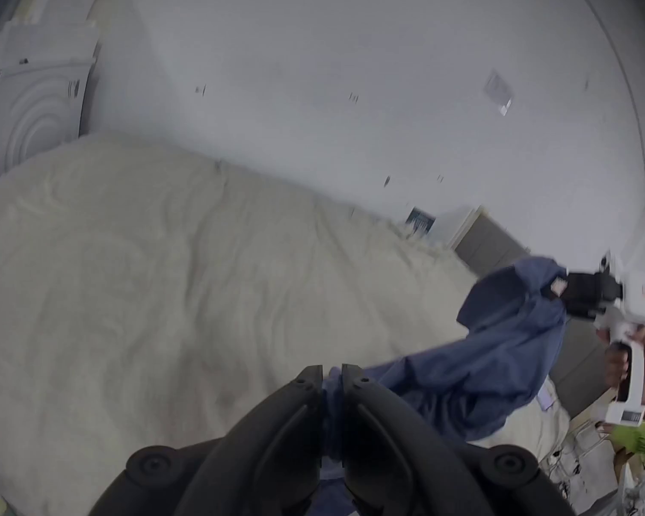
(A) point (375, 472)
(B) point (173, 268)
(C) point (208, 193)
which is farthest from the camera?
(C) point (208, 193)

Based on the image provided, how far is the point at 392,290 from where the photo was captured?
64.5 centimetres

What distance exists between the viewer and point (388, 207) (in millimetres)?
1241

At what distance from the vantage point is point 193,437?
201 mm

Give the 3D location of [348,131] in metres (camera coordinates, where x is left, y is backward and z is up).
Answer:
(-0.115, -1.004, 0.574)

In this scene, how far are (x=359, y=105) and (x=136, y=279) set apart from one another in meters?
1.051

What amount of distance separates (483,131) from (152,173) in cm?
151.3

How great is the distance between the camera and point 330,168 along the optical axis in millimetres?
1096

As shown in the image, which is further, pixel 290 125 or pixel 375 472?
pixel 290 125

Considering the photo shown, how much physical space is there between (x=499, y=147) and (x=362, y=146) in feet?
2.778

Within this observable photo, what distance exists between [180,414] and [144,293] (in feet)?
0.637

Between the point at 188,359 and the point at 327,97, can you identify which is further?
the point at 327,97

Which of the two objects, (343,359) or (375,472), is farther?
(343,359)

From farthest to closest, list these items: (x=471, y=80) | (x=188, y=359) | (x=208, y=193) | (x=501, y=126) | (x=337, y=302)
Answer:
1. (x=501, y=126)
2. (x=471, y=80)
3. (x=208, y=193)
4. (x=337, y=302)
5. (x=188, y=359)

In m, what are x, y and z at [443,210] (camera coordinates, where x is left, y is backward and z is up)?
(-0.702, -1.288, 0.280)

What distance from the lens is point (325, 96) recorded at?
905 millimetres

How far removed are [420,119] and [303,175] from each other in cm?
62.8

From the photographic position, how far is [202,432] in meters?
0.211

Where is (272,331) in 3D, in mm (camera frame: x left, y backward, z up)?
(81, -375, -118)

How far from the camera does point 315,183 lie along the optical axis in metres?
1.128

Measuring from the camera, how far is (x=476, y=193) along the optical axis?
1.234 meters

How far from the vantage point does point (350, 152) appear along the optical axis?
1.062 metres

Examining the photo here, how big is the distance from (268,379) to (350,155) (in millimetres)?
1022
